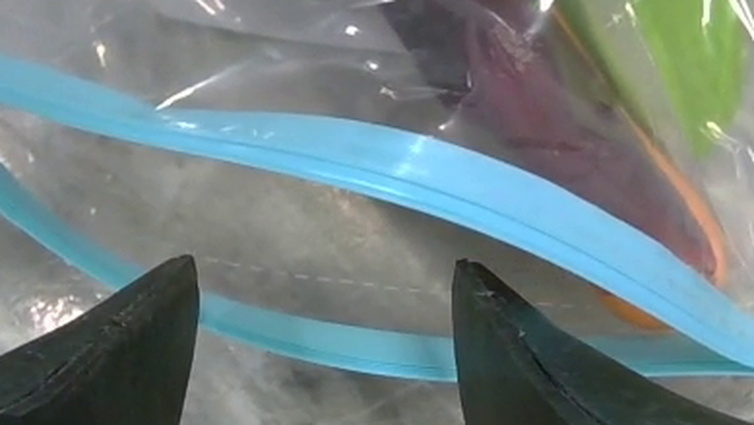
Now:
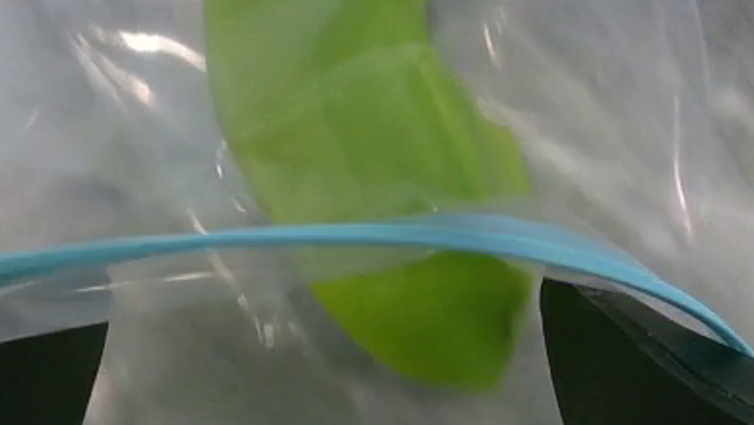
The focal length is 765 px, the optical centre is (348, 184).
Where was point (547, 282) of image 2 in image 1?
on the gripper
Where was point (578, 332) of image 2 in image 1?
on the gripper
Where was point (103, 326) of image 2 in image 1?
on the gripper
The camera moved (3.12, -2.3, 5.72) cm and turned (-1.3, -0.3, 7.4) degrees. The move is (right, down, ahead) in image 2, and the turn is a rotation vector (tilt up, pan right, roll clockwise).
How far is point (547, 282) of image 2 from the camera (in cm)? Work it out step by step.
Same point in image 1: it moves with the camera, so can't triangulate
Depth: about 14.8 cm
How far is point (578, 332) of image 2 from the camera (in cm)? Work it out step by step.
Same point in image 1: it moves with the camera, so can't triangulate
Depth: about 12.7 cm
